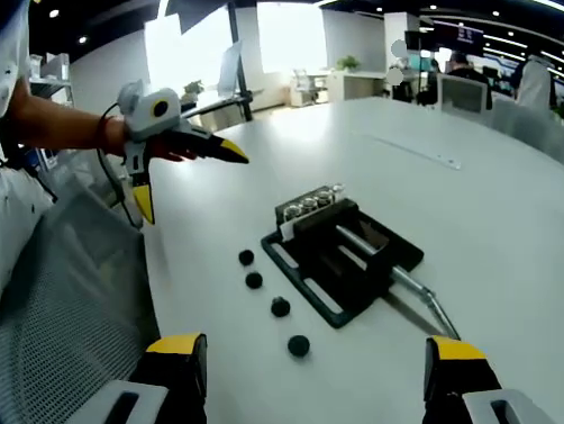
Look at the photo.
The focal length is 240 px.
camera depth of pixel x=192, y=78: 3.75 meters
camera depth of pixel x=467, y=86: 1.30 meters
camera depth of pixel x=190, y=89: 2.96 meters
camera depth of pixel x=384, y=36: 4.29 meters
